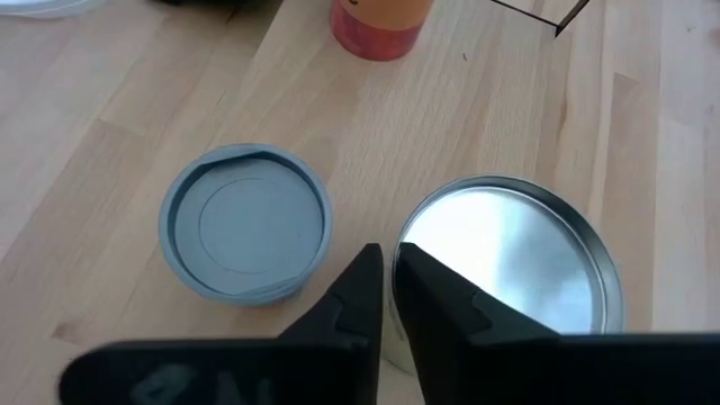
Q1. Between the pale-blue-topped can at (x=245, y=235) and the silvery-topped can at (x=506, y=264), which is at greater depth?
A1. The pale-blue-topped can

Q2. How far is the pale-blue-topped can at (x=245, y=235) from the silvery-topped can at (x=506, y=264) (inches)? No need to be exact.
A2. 4 inches

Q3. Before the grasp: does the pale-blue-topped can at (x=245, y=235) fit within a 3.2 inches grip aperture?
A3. Yep

